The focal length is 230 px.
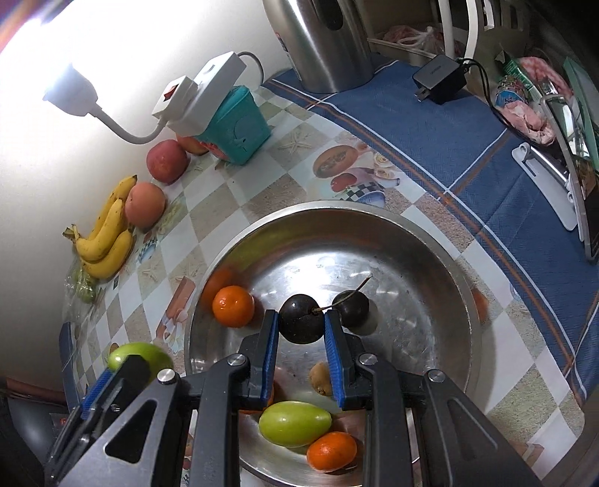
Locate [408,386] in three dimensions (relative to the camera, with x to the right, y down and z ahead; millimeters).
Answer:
(40, 46, 66)

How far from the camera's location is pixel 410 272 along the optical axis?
15.7 cm

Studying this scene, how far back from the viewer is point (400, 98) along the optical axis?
0.228 metres

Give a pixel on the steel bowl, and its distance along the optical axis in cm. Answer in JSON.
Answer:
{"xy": [431, 240], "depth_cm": 13.6}

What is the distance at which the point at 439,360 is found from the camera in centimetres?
13.0

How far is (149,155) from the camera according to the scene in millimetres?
299

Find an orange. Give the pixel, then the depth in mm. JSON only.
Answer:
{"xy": [233, 306], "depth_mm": 180}

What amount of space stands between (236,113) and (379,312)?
25.2cm

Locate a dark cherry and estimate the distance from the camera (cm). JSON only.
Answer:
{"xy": [301, 323], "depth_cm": 11.4}

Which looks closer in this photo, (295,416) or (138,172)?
(295,416)

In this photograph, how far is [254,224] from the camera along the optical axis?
194 mm

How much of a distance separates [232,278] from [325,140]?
0.184 meters

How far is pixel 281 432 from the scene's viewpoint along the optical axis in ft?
0.413

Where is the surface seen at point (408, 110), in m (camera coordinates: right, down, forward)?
(0.136, -0.182, 0.217)

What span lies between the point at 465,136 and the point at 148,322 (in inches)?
17.91

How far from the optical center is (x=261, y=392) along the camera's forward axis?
6.7 centimetres

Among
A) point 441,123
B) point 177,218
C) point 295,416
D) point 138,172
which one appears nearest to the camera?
point 295,416

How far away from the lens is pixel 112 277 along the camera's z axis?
0.332m

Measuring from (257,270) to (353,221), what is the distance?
0.096 meters

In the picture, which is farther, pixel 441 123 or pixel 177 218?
pixel 177 218

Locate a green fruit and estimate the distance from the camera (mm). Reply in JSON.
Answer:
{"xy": [295, 423], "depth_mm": 128}
